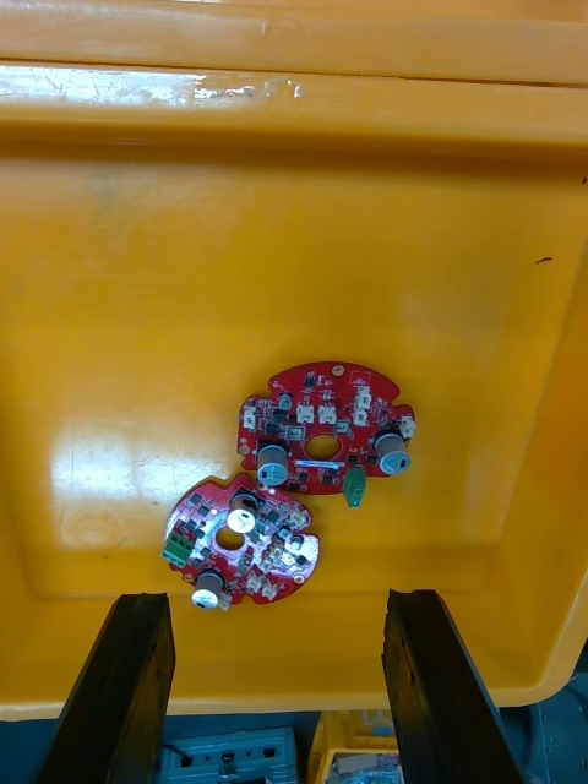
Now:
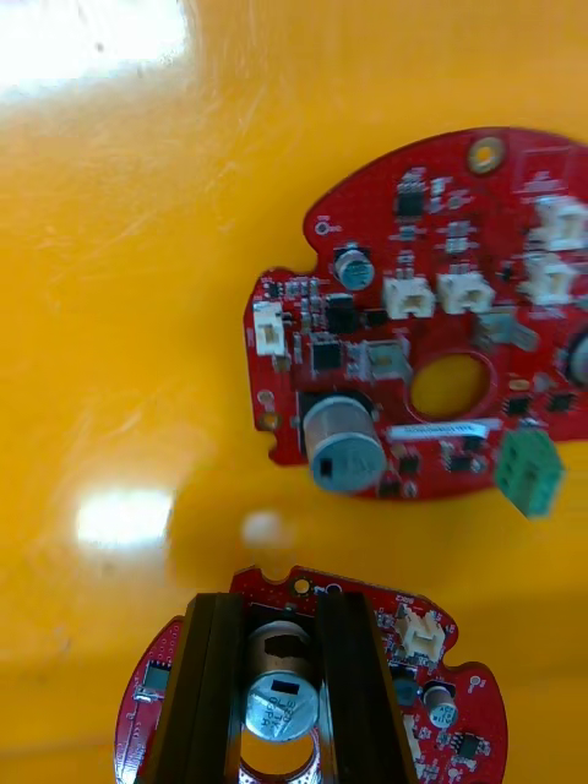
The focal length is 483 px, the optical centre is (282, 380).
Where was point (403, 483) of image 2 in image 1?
[300, 484]
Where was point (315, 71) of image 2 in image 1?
[281, 324]
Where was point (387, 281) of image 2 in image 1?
[298, 405]
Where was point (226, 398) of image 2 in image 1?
[226, 437]
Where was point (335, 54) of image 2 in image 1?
[289, 320]
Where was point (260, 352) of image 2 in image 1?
[244, 425]
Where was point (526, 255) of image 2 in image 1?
[353, 403]
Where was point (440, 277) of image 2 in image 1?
[320, 407]
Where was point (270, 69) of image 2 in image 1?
[264, 321]
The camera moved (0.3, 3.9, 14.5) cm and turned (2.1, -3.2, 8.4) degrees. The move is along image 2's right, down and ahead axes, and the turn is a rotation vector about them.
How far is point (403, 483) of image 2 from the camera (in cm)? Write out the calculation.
Match in image 1: (300, 484)
Lens distortion: small
With the camera's turn undone = (300, 484) rotated by (-2.1, 3.2, -8.4) degrees = (344, 497)
Parallax in x = 344 − 403 = -59 px
Pixels from centre = 344 − 282 = 62 px
Depth = (focal length × move right − pixels from centre × move ahead) ÷ parallax = (483 × 0.3 − 62 × 14.5) ÷ (-59) = (144.9 − 899) ÷ (-59) = -754.1 ÷ (-59) = 12.8 cm
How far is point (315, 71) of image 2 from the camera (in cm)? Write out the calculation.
Match in image 1: (281, 324)
Lens distortion: small
With the camera's turn undone = (281, 324) rotated by (-2.1, 3.2, -8.4) degrees = (301, 341)
Parallax in y = 341 − 71 = 270 px
Pixels from centre = 341 − 380 = -39 px
Depth = (focal length × move down − pixels from centre × move ahead) ÷ parallax = (483 × 3.9 − (-39) × 14.5) ÷ 270 = (1883.7 − (-565.5)) ÷ 270 = 2449.2 ÷ 270 = 9.1 cm
